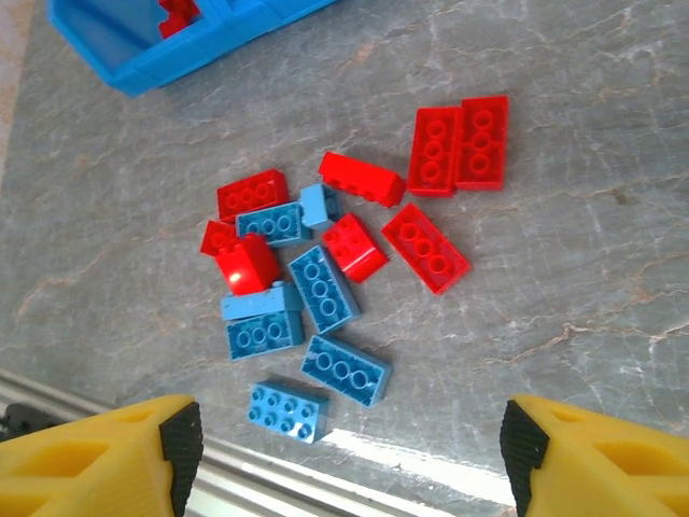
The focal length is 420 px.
- Check the distance from my fingertips to the blue lego at 346,368. (in millimeters) No need to be exact.
- Around 238mm, I'd say.
- Check the distance from my fingertips to the light blue studded plastic brick at 295,414. (in millimeters) No need to be exact.
- Around 260mm, I'd say.
